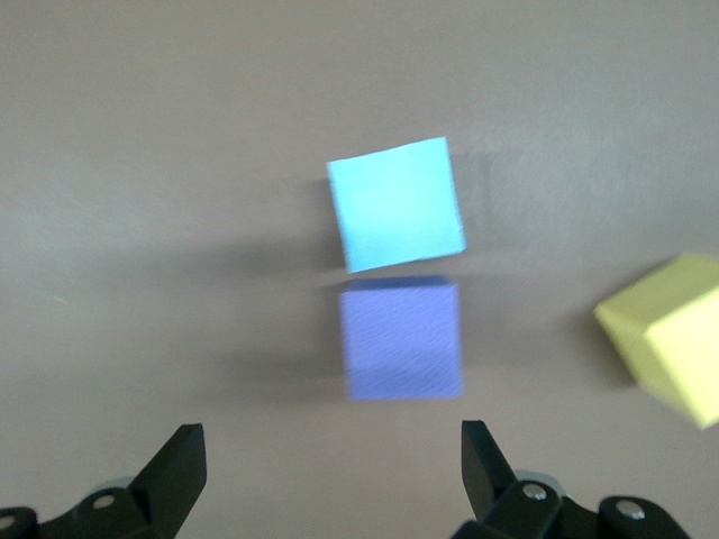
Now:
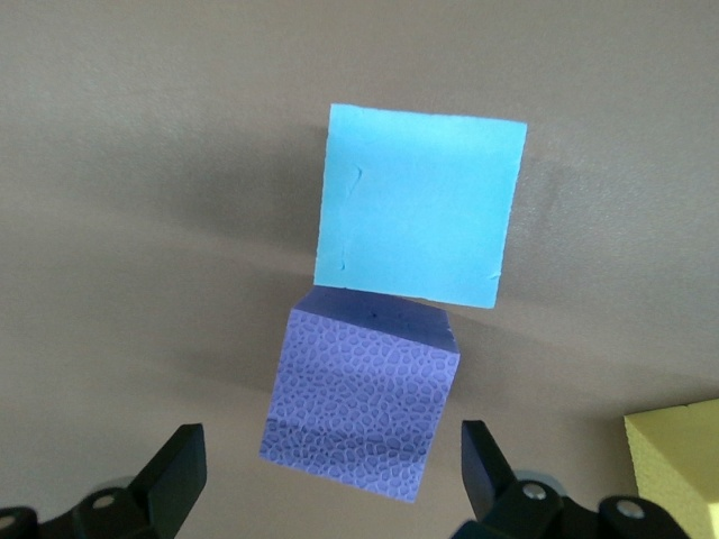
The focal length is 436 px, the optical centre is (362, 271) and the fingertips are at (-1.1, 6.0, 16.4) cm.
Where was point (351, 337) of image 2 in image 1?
[384, 299]
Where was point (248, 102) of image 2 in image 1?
[267, 180]
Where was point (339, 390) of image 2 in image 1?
[387, 335]
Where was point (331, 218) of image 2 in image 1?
[351, 228]
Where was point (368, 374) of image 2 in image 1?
[401, 319]
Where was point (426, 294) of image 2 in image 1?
[420, 255]
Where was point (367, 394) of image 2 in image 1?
[405, 332]
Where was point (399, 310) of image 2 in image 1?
[410, 278]
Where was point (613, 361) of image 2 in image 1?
[572, 270]
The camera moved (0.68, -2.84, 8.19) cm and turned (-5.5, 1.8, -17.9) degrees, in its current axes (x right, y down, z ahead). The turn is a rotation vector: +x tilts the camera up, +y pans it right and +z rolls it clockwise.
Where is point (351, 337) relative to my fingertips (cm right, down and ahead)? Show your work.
Match in image 1: (384, 299)
Lens distortion: small
Without the rotation = (384, 299) rotated by (5.5, -1.8, 17.9) degrees = (367, 261)
Shift in y = 261 - 337 = -76 px
Pixels from centre = 261 - 271 = -10 px
Depth = (focal length * move down - pixels from centre * move ahead) / shift = (436 * (-2.84) - (-10) * 8.19) / (-76) = (-1238.24 - (-81.9)) / (-76) = -1156.34 / (-76) = 15.2 cm
Right of the camera = (x - centre x) * depth / focal length = (351 - 362) * 15.2 / 436 = -0.4 cm
Down from the camera = (y - centre y) * depth / focal length = (337 - 271) * 15.2 / 436 = 2.3 cm
Offset = (right, down, depth) - fingertips = (-0.4, 2.3, 15.2) - (-1.1, 6.0, 16.4) = (0.7, -3.7, -1.2) cm
Between the fingers? no
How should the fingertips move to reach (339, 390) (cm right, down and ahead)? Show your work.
Match in image 1: (387, 335)
Lens distortion: small
Without the rotation = (387, 335) rotated by (5.5, -1.8, 17.9) degrees = (359, 296)
Shift in y = 296 - 390 = -94 px
Pixels from centre = 296 - 271 = 25 px
Depth = (focal length * move down - pixels from centre * move ahead) / shift = (436 * (-2.84) - 25 * 8.19) / (-94) = (-1238.24 - 204.75) / (-94) = -1442.99 / (-94) = 15.4 cm
Right of the camera = (x - centre x) * depth / focal length = (339 - 362) * 15.4 / 436 = -0.8 cm
Down from the camera = (y - centre y) * depth / focal length = (390 - 271) * 15.4 / 436 = 4.2 cm
Offset = (right, down, depth) - fingertips = (-0.8, 4.2, 15.4) - (-1.1, 6.0, 16.4) = (0.3, -1.8, -1.0) cm
Between the fingers? no
